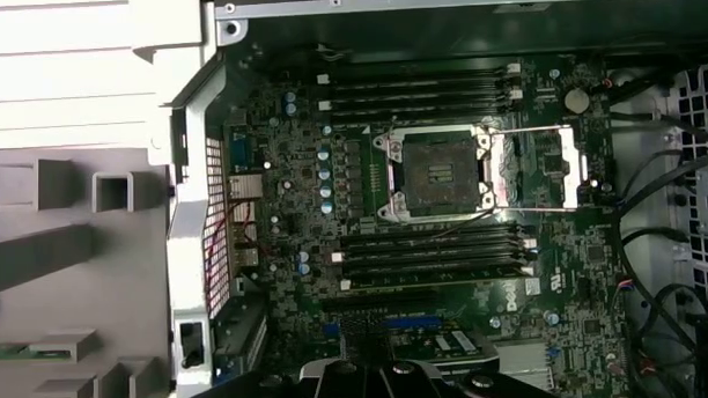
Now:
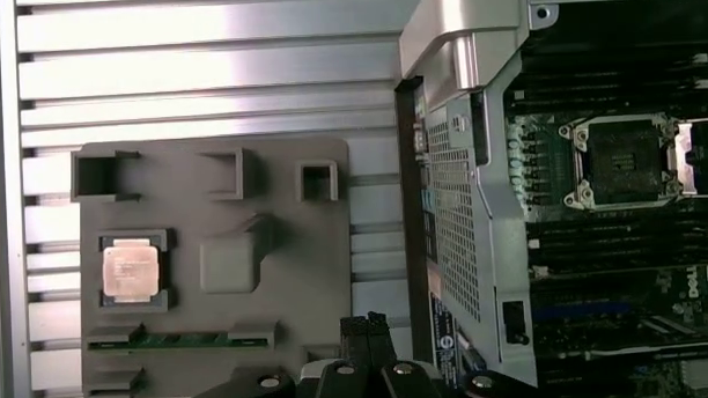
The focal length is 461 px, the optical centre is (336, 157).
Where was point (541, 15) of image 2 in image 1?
[231, 31]
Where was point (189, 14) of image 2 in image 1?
[10, 23]
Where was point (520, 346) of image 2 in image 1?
[196, 369]
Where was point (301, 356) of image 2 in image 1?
[113, 368]
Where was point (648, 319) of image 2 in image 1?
[444, 335]
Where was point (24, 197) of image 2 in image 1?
out of view
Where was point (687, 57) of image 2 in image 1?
[504, 66]
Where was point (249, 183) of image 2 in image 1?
[52, 194]
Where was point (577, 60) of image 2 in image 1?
[393, 70]
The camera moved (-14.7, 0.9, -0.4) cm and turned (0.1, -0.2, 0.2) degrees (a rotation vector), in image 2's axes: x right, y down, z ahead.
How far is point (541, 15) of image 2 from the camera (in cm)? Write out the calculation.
Same point in image 1: (231, 31)
Lens distortion: small
With the camera's turn undone = (231, 31) rotated by (-0.1, 0.2, -0.2) degrees = (232, 32)
Shift in x = 232 − 541 = -309 px
Pixels from centre = 232 − 336 = -104 px
Depth = (focal length × move right − pixels from centre × move ahead) ÷ shift = (461 × (-14.7) − (-104) × (-0.4)) ÷ (-309) = (-6776.7 − 41.6) ÷ (-309) = -6818.3 ÷ (-309) = 22.1 cm
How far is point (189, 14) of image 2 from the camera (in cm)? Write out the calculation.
Same point in image 1: (10, 23)
Lens distortion: small
With the camera's turn undone = (10, 23) rotated by (-0.1, 0.2, -0.2) degrees = (12, 25)
Shift in x = 12 − 189 = -177 px
Pixels from centre = 12 − 336 = -324 px
Depth = (focal length × move right − pixels from centre × move ahead) ÷ shift = (461 × (-14.7) − (-324) × (-0.4)) ÷ (-177) = (-6776.7 − 129.6) ÷ (-177) = -6906.3 ÷ (-177) = 39.0 cm
